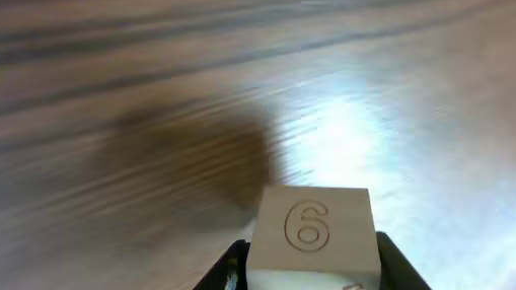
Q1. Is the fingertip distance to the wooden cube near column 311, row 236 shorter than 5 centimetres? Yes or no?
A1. yes

